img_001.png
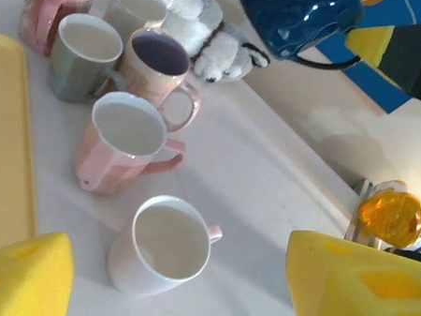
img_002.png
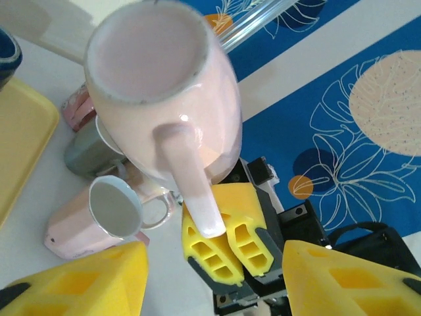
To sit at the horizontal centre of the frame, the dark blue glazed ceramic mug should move right.
